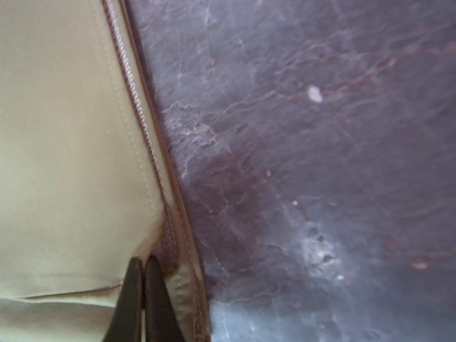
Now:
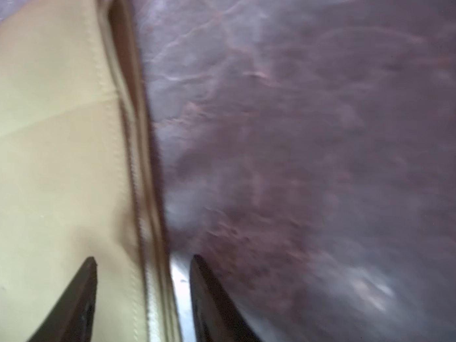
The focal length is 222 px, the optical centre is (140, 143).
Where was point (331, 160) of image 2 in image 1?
[201, 52]
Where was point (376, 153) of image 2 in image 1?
[226, 40]
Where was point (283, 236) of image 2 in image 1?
[177, 121]
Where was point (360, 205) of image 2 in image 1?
[221, 82]
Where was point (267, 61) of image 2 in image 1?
out of view
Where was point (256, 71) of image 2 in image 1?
out of view
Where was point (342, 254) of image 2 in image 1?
[215, 122]
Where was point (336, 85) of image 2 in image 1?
out of view
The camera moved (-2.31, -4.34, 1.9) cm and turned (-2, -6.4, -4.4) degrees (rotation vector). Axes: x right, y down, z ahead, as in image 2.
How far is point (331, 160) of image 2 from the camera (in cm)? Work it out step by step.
Match in image 1: (201, 52)
Lens distortion: small, but non-square pixels can throw off triangulation
Depth by eye ≈ 7.3 cm
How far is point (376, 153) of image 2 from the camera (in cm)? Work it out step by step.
Match in image 1: (226, 40)
Lens distortion: small, but non-square pixels can throw off triangulation
Depth by eye ≈ 6.8 cm
